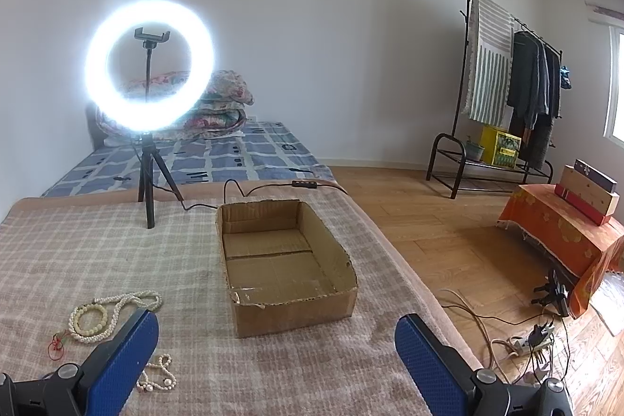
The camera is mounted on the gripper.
<question>In comparison with the cardboard box at <291, 277>, is the clothes rack at <458, 175> positioned left or right in the photo?</question>
<answer>Right</answer>
<question>Against the clothes rack at <458, 175>, is the cardboard box at <291, 277> down or up in the picture?</question>
<answer>Down</answer>
<question>depth relative to the camera, the clothes rack at <458, 175> vs the cardboard box at <291, 277>: farther or closer?</question>
<answer>Farther</answer>
<question>Is the cardboard box at <291, 277> over 10 cm wide?</question>
<answer>Yes</answer>
